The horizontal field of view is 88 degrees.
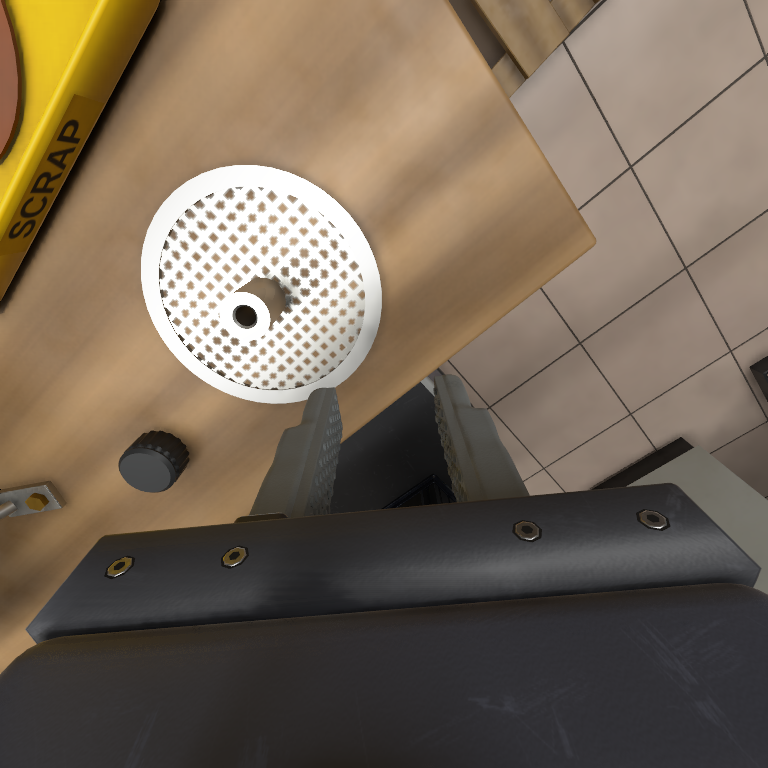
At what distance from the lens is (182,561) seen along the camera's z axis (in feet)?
0.230

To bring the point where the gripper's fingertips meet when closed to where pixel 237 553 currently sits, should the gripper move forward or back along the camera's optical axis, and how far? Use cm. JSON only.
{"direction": "back", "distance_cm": 9.4}

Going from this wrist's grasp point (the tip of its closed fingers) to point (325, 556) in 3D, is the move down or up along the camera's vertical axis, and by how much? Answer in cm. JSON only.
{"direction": "down", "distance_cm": 2.1}

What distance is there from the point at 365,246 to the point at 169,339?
4.55 inches

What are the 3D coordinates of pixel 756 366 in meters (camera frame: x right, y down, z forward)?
(1.033, -0.049, 1.107)

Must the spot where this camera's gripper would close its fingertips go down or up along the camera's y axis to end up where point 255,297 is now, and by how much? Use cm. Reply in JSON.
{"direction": "up", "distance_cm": 4.5}

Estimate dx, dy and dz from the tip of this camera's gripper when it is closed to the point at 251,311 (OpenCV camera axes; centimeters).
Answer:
(-6.6, -4.3, 3.2)

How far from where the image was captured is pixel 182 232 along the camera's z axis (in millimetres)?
191

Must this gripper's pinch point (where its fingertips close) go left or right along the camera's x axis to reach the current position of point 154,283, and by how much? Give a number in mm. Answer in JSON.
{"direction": "left", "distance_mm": 116}

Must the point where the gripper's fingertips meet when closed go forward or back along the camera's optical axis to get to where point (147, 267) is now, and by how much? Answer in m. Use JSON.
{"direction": "forward", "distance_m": 0.033}

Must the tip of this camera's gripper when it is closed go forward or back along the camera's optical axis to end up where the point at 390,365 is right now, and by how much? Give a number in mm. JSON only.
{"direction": "forward", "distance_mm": 60}

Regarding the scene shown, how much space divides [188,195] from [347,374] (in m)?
0.114

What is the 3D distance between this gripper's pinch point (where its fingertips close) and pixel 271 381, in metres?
0.090

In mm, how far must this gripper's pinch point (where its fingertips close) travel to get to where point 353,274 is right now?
74

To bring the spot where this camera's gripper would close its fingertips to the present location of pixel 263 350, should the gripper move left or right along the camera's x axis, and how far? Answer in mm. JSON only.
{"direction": "left", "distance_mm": 67}

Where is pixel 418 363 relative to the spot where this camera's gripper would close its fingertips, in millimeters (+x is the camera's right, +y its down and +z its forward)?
(18, -19, 60)

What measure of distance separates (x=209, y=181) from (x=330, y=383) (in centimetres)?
11.3

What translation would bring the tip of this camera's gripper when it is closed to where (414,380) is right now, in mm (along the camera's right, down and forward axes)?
(16, -10, 64)

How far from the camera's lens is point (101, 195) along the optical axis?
185 millimetres

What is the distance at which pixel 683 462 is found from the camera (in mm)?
1112
